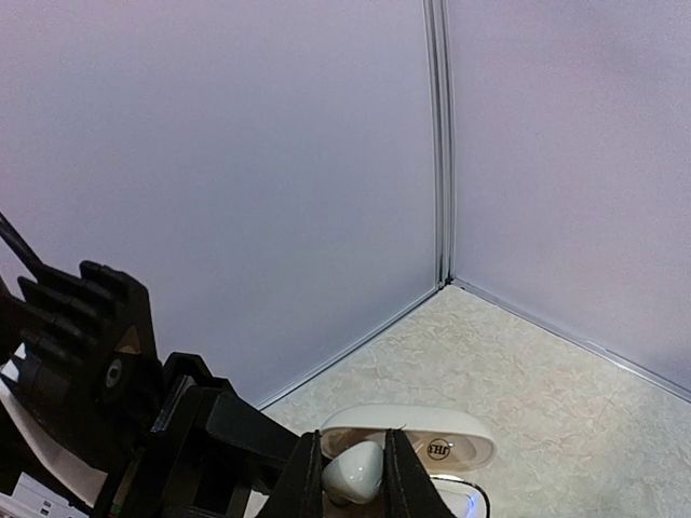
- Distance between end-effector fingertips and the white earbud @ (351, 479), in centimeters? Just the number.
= 1.3
